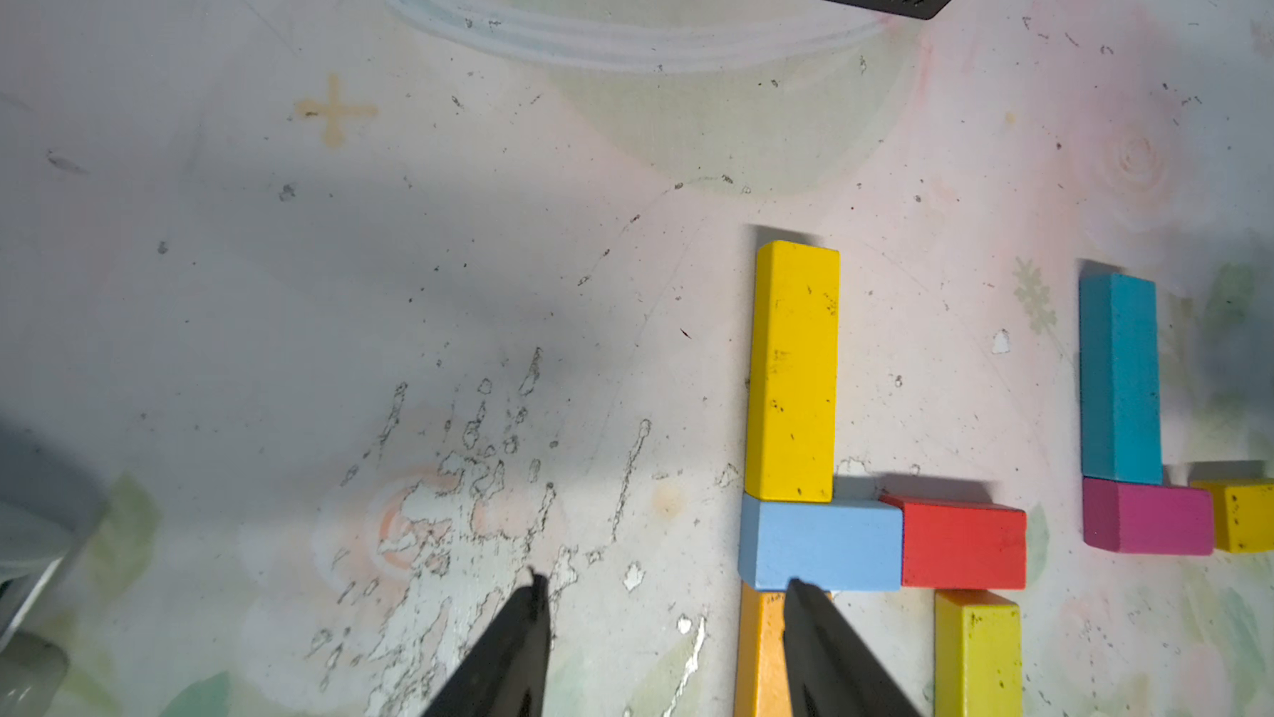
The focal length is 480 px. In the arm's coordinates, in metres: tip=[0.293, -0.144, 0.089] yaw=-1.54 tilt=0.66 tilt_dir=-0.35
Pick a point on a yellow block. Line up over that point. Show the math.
Yellow block: pixel (791, 415)
Going straight down, the gripper lands at: (607, 491)
Gap right in the image: about 0.065 m
Gap up in the image: about 0.024 m
Image right, in the arm's axes = (cos(yaw), sin(yaw)) = (cos(-1.54), sin(-1.54)) = (0.031, -1.000)
Image up, in the arm's axes = (-sin(yaw), cos(yaw)) = (1.000, 0.031)
Move = gap right * image right + gap up * image up = 0.065 * (0.031, -1.000) + 0.024 * (1.000, 0.031) = (0.026, -0.064) m
Goal = tip + move = (0.293, -0.144) + (0.026, -0.064) = (0.319, -0.208) m
Distance to move = sqrt(0.026^2 + (-0.064)^2) = 0.069 m
Lined up to begin with (within 0.02 m)? 0.069 >= 0.02, so no
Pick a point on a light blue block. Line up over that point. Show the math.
Light blue block: pixel (834, 546)
Going straight down, the gripper lands at: (607, 491)
Gap right in the image: about 0.080 m
Gap up in the image: about -0.019 m
Image right, in the arm's axes = (cos(yaw), sin(yaw)) = (cos(-1.54), sin(-1.54)) = (0.031, -1.000)
Image up, in the arm's axes = (-sin(yaw), cos(yaw)) = (1.000, 0.031)
Move = gap right * image right + gap up * image up = 0.080 * (0.031, -1.000) + (-0.019) * (1.000, 0.031) = (-0.017, -0.081) m
Goal = tip + move = (0.293, -0.144) + (-0.017, -0.081) = (0.276, -0.225) m
Distance to move = sqrt((-0.017)^2 + (-0.081)^2) = 0.083 m
Lined up to begin with (within 0.02 m)? 0.083 >= 0.02, so no
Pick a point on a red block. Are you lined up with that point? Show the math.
Red block: pixel (962, 540)
Going straight down, the gripper lands at: (607, 491)
Gap right in the image: about 0.138 m
Gap up in the image: about -0.022 m
Image right, in the arm's axes = (cos(yaw), sin(yaw)) = (cos(-1.54), sin(-1.54)) = (0.031, -1.000)
Image up, in the arm's axes = (-sin(yaw), cos(yaw)) = (1.000, 0.031)
Move = gap right * image right + gap up * image up = 0.138 * (0.031, -1.000) + (-0.022) * (1.000, 0.031) = (-0.018, -0.139) m
Goal = tip + move = (0.293, -0.144) + (-0.018, -0.139) = (0.275, -0.283) m
Distance to move = sqrt((-0.018)^2 + (-0.139)^2) = 0.140 m
Lined up (within 0.02 m)? 0.140 >= 0.02, so no
